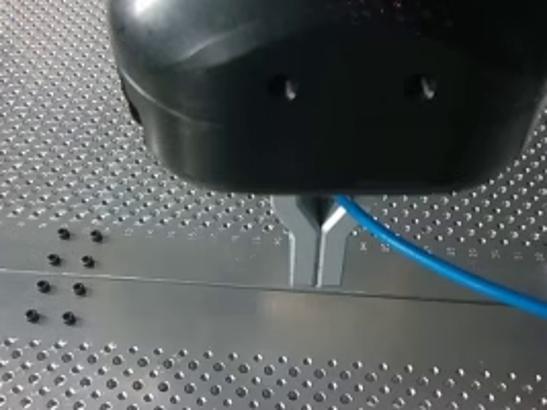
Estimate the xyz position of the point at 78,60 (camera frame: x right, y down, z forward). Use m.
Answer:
(-0.235, -0.174, 0.766)

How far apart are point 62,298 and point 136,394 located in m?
0.12

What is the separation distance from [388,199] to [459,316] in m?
0.14

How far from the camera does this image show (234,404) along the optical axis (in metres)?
0.46

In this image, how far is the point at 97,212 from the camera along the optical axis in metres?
0.60

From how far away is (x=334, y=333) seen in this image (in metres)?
0.51

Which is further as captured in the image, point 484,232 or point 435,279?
point 484,232

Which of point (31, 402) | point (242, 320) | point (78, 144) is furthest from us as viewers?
point (78, 144)

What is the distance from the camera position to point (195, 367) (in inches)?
19.19

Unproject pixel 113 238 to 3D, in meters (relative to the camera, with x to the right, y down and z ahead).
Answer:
(-0.147, 0.031, 0.573)

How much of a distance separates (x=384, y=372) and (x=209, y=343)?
141mm

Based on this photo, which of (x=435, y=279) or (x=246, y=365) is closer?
(x=246, y=365)

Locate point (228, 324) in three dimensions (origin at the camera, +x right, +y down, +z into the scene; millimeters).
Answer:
(-37, 100, 511)

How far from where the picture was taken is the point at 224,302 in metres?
0.53

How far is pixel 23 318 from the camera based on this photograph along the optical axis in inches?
20.10

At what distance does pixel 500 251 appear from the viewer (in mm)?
575

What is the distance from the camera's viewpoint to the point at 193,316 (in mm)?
516

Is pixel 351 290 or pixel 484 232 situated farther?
pixel 484 232

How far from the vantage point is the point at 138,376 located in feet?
1.56

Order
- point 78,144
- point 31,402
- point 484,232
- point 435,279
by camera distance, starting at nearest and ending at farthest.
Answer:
point 31,402 < point 435,279 < point 484,232 < point 78,144

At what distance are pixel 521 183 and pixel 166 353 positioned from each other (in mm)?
393

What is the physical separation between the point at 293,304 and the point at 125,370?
0.15 m
